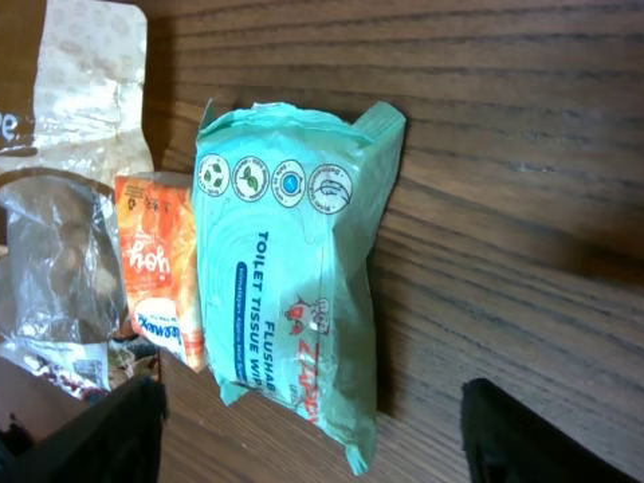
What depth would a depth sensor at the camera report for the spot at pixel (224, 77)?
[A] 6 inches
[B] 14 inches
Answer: A
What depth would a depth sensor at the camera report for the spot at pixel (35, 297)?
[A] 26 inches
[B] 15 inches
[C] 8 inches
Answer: C
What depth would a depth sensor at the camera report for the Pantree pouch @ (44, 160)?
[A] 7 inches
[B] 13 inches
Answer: A
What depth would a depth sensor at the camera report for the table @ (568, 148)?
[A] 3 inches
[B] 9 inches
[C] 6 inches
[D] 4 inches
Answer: D
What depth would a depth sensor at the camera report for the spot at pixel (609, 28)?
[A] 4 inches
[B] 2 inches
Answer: A
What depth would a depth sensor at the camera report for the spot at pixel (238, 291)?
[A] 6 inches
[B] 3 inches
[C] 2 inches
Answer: A
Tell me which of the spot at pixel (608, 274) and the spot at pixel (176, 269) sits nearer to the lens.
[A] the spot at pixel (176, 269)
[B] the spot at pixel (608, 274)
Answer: B
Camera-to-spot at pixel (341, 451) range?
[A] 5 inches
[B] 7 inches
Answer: B
